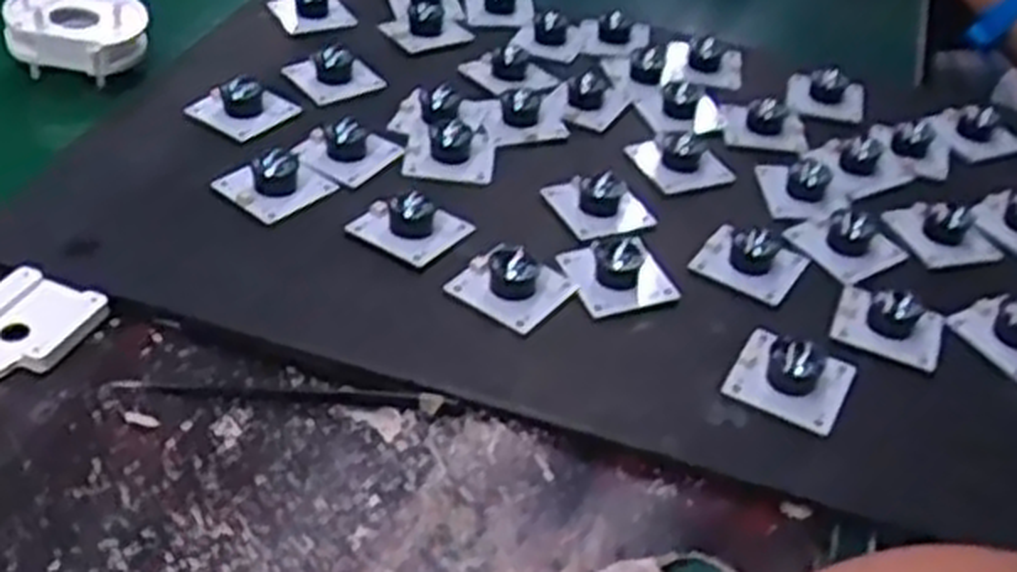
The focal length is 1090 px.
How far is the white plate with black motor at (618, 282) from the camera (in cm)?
48.4
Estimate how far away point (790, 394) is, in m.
0.433
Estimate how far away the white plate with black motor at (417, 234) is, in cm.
49.7
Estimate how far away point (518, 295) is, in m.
0.466
